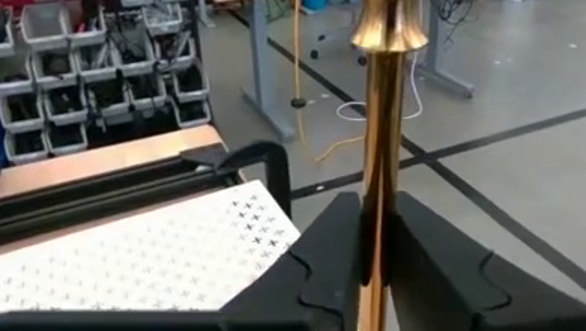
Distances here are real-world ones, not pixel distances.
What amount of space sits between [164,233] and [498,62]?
10.744ft

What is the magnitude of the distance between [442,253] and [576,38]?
4.16m

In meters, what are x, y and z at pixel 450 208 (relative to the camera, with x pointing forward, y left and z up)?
(1.910, -0.621, -0.168)

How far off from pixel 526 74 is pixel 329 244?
330.8 cm

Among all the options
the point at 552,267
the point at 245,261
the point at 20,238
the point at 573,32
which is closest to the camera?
the point at 245,261

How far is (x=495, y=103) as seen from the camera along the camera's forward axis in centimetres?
266.8

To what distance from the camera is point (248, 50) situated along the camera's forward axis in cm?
355.1

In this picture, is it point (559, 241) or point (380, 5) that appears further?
point (559, 241)

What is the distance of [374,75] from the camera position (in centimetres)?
8.9

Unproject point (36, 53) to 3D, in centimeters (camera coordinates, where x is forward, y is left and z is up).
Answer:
(194.2, 100.7, 44.3)

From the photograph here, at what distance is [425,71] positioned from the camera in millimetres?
2959

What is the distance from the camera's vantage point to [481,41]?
3548 millimetres

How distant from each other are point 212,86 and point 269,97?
1.820 feet

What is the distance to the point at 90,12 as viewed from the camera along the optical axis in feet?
6.41

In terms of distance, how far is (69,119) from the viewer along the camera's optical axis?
2.07 metres

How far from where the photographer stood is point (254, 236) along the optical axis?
34.1 cm

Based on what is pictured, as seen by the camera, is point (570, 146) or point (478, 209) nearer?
point (478, 209)

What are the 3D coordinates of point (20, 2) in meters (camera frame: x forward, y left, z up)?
(1.871, 1.041, 0.625)

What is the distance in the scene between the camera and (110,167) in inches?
26.95

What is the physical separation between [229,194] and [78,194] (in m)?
0.31

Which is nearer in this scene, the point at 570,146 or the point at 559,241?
the point at 559,241

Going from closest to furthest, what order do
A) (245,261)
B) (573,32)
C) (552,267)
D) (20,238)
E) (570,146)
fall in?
(245,261) → (20,238) → (552,267) → (570,146) → (573,32)

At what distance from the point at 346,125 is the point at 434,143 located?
0.47 metres
